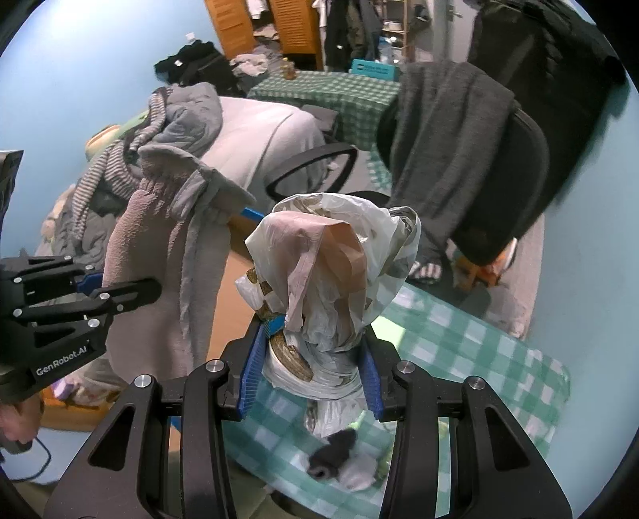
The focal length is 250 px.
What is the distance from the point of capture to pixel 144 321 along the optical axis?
14.5cm

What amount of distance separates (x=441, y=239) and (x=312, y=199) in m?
0.559

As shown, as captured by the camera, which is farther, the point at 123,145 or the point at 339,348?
the point at 123,145

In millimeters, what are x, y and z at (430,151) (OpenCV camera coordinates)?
(278, -245, 478)

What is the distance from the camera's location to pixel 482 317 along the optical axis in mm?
384

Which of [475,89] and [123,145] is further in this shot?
[123,145]

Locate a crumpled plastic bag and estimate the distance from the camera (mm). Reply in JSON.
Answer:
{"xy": [336, 272], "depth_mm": 78}

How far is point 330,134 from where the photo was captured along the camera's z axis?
4.586ft

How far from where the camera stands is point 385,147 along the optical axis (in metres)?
0.600

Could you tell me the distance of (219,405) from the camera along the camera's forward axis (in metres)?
0.061

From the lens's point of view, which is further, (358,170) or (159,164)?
(358,170)

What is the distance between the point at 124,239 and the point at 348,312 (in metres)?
0.139

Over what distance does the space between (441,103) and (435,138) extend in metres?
0.086

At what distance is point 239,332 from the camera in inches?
14.87

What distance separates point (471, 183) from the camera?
42.1 cm

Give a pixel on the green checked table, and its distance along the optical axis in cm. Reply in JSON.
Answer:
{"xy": [471, 351], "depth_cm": 29.8}

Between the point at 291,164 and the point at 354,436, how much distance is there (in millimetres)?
633

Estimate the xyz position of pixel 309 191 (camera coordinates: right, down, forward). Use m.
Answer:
(0.002, -0.387, 1.379)

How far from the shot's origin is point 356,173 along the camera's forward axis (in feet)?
4.727
